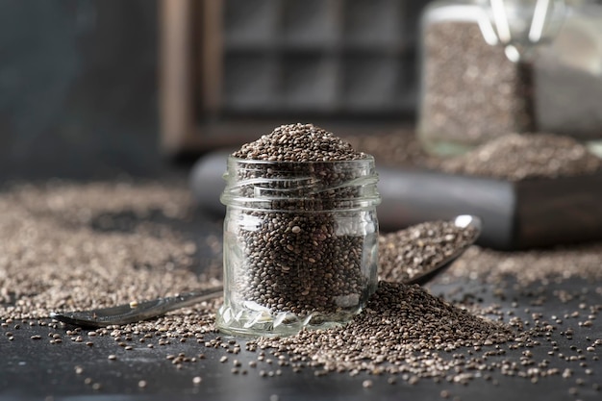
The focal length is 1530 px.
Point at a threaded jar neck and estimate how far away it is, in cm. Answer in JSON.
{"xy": [301, 185], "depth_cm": 50.2}
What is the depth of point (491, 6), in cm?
66.9
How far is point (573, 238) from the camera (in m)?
0.676
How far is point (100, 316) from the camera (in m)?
0.519
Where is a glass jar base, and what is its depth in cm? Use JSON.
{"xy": [275, 321], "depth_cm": 50.5}
